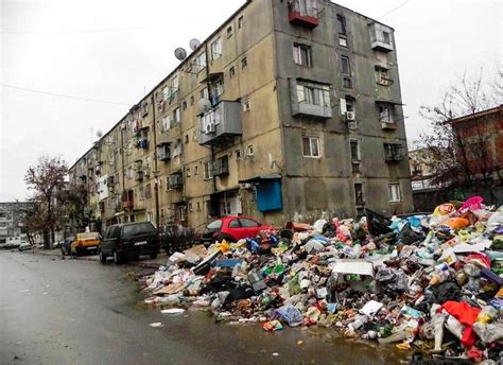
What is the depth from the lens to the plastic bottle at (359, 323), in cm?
575.0
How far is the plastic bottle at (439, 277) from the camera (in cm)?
598.0
